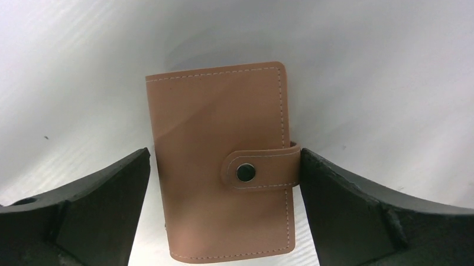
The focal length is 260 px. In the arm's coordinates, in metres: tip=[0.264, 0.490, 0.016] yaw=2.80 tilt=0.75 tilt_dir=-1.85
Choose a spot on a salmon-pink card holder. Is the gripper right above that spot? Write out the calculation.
Salmon-pink card holder: at (224, 159)
Where the gripper would land: (221, 153)
Error right in the image: about 0.002 m
Error up in the image: about 0.002 m
Image right, in the arm's axes = (cos(yaw), sin(yaw)) = (cos(2.80), sin(2.80)) = (-0.942, 0.335)
Image up, in the arm's axes = (-sin(yaw), cos(yaw)) = (-0.335, -0.942)
Move = error right * image right + error up * image up = 0.002 * (-0.942, 0.335) + 0.002 * (-0.335, -0.942) = (-0.003, -0.001) m
Target = tip + move = (0.264, 0.490) + (-0.003, -0.001) = (0.261, 0.489) m
Length of the move = sqrt((-0.003)^2 + (-0.001)^2) = 0.003 m
Lined up (within 0.02 m)? 0.003 < 0.02, so yes
